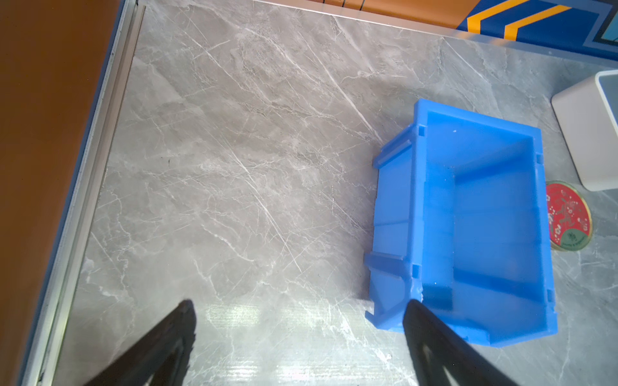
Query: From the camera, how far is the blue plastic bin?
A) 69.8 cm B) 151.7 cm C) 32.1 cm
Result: C)
